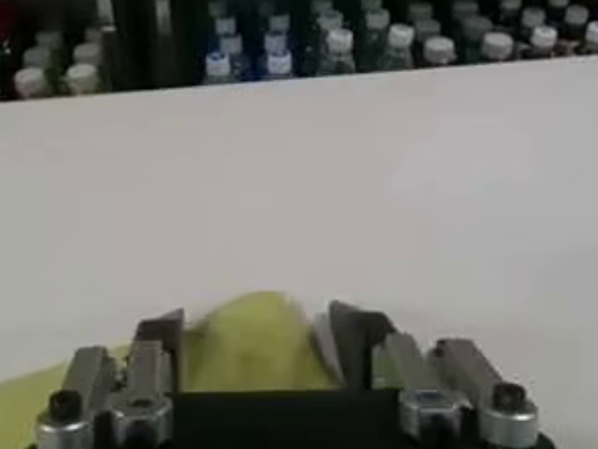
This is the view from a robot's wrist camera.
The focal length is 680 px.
Prompt: Please determine whether the spot at pixel [178, 33] is closer to the camera than the spot at pixel [433, 213].
Response: no

Prompt: What's the distance to the spot at pixel [88, 260] from the camera position? No need to be exact. Don't use digits.
Response: ten inches

Prompt: Identify whichever of the spot at pixel [5, 370] and the spot at pixel [439, 62] lies farther from the camera.
Response: the spot at pixel [439, 62]

